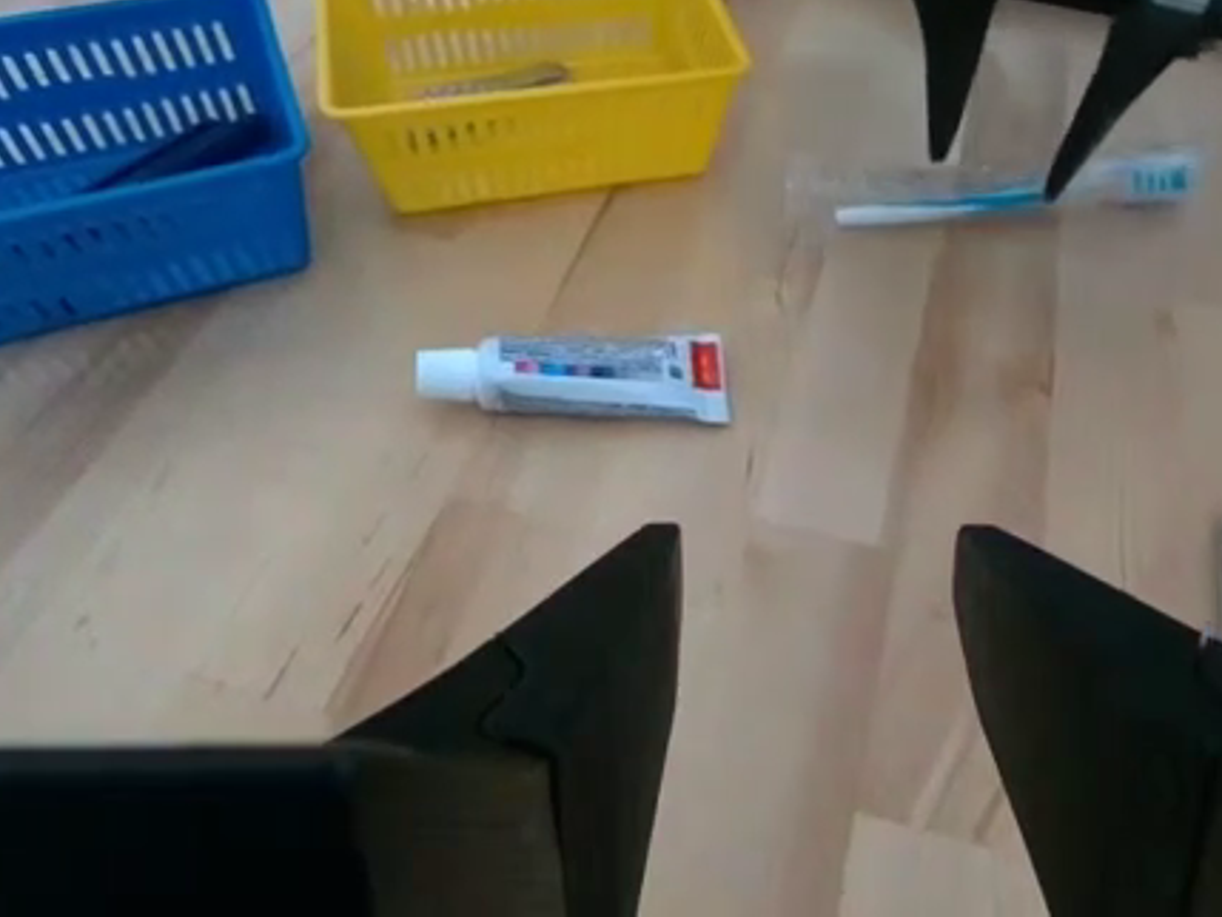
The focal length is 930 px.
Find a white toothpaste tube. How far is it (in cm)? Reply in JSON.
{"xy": [591, 377], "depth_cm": 29.8}
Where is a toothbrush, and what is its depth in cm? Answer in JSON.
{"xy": [1152, 177], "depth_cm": 38.8}
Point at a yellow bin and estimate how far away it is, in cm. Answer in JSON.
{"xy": [591, 7], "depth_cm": 41.4}
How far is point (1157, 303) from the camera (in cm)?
36.2
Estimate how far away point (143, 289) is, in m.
0.312
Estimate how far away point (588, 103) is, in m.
0.336
